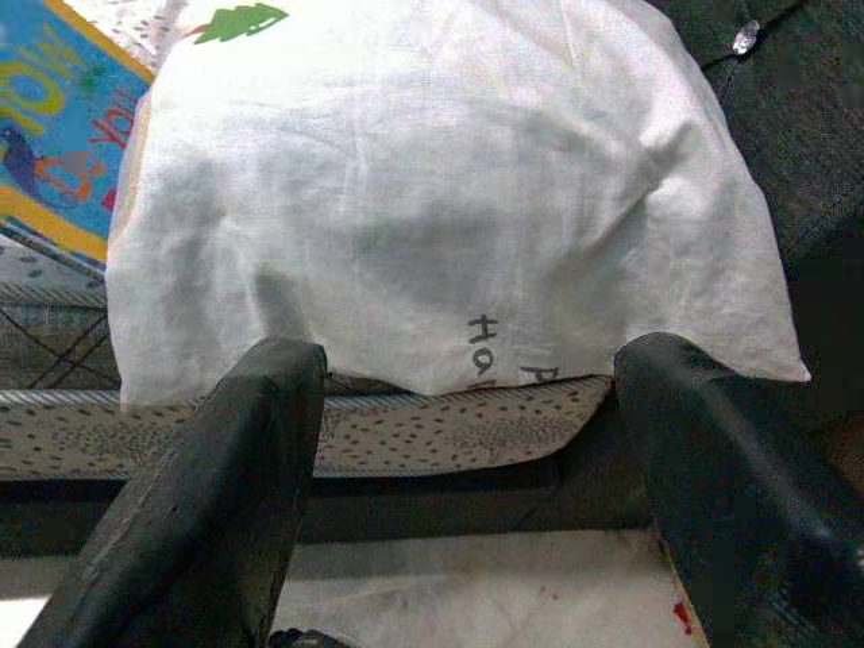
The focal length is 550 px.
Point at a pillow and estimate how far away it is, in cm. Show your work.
Position in the image: (446, 191)
Endpoints: (117, 206), (752, 180)
Size in pixels = √((752 − 117)² + (206 − 180)²) = 636 px
Actual size ≈ 31.8 cm
Distance = focal length × actual size ÷ size in pixels = 550 × 31.8 ÷ 636 = 27.5 cm
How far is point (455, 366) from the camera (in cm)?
30.5
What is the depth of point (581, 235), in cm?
27.7
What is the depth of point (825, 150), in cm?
26.8
